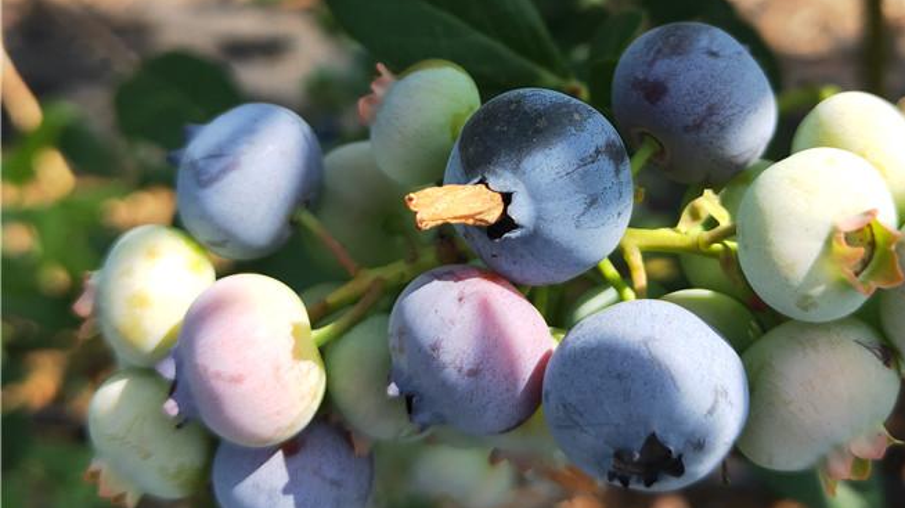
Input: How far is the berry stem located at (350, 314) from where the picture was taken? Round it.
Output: The depth is 15 cm.
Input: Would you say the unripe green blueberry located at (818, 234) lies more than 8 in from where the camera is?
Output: No
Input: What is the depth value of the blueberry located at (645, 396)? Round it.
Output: It's about 14 cm away.
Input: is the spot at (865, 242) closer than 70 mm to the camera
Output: No
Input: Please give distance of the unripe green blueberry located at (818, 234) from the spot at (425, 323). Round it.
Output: Roughly 3 cm in a straight line.
